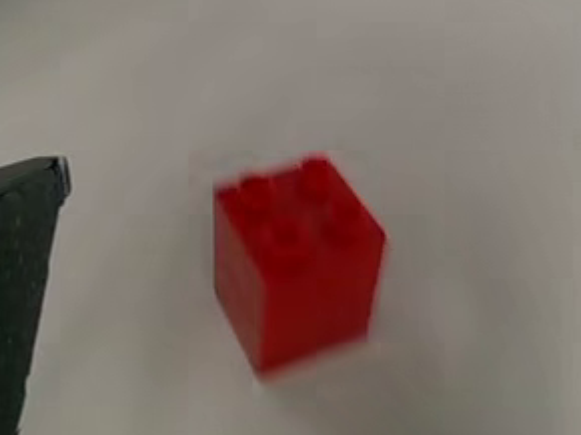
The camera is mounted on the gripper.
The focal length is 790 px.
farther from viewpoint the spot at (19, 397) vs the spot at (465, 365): the spot at (465, 365)
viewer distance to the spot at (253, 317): 187 mm
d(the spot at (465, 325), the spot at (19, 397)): 144 mm
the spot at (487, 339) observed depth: 208 mm
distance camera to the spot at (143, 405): 190 mm
